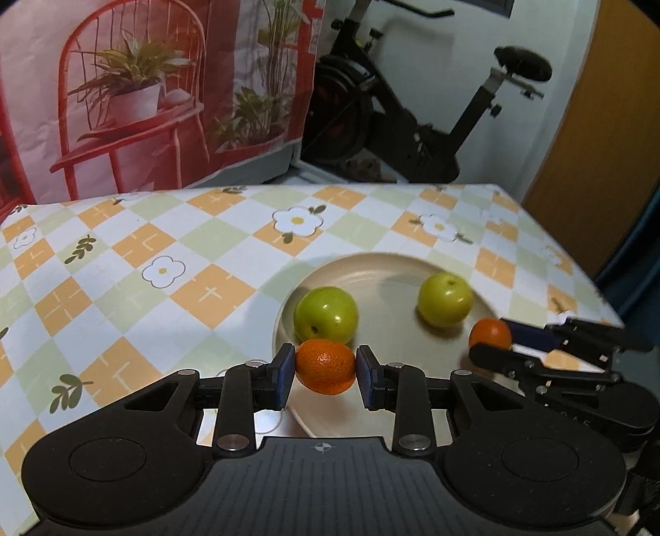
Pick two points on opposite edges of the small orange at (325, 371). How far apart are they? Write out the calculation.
True span ≈ 2.7 cm
Endpoints: (325, 339), (325, 394)
Span in pixels = 394 - 339 = 55 px
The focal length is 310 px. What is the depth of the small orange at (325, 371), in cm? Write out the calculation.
Distance = focal length × true span / span in pixels = 310 × 2.7 / 55 = 15.2 cm
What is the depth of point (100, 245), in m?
0.273
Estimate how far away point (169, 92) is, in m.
0.611
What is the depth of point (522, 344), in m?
0.204
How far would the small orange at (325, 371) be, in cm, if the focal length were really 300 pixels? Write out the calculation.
Distance = focal length × true span / span in pixels = 300 × 2.7 / 55 = 14.7 cm
